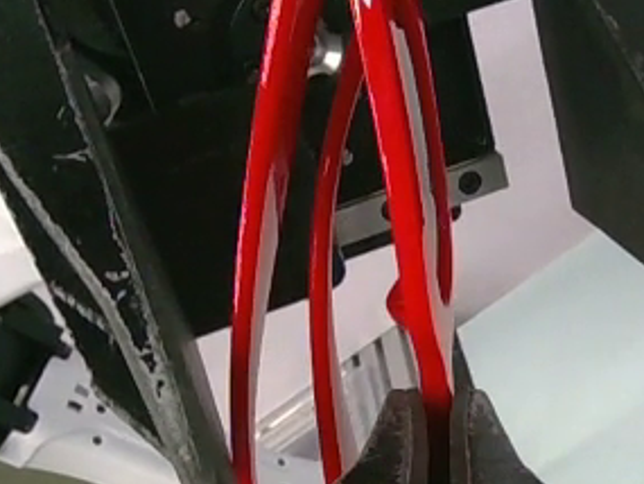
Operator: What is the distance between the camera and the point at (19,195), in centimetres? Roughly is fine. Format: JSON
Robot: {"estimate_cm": 17}
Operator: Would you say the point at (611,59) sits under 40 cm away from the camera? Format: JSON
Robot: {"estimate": true}
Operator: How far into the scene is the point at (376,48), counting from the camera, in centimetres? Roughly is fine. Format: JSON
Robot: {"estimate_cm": 12}
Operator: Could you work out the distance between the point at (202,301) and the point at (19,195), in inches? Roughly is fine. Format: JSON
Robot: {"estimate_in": 2}
